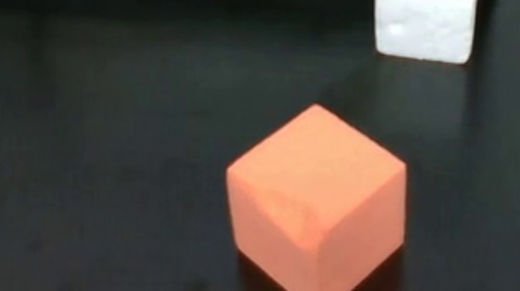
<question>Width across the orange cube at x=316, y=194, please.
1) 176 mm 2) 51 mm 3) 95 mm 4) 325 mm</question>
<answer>2) 51 mm</answer>
